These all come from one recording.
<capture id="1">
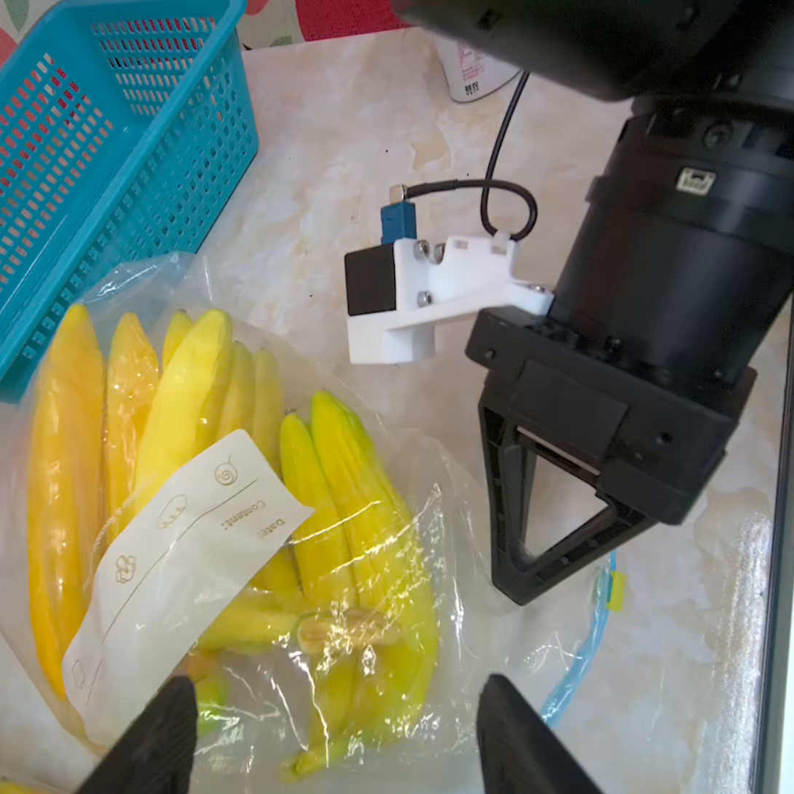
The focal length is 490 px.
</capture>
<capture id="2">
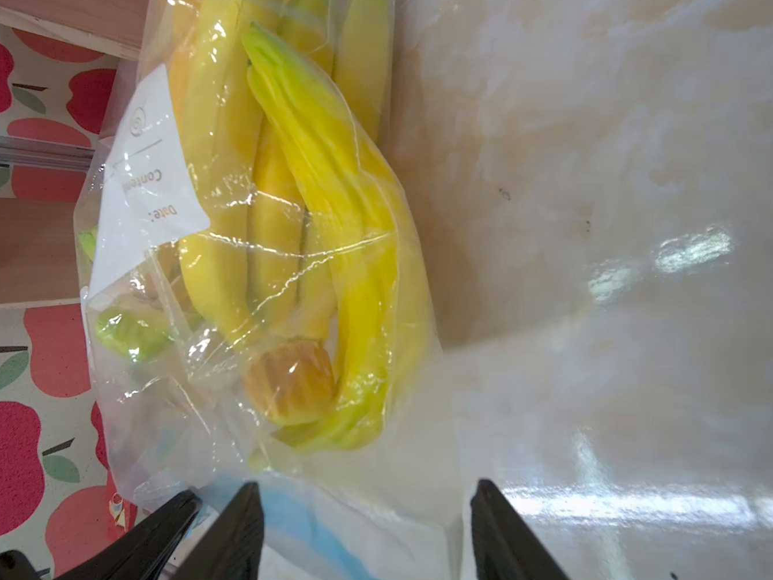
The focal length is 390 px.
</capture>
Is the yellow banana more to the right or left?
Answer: left
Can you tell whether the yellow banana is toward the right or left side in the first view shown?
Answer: left
